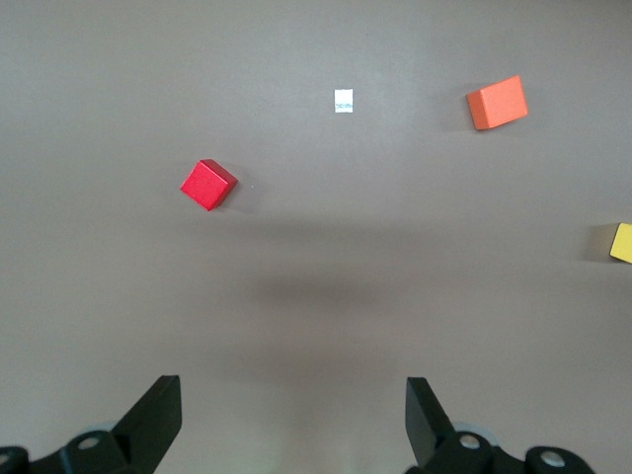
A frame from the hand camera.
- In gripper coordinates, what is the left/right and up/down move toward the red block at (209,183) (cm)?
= left: 13.3, then up: 10.8
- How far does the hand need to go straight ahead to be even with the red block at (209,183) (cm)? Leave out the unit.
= 34.5
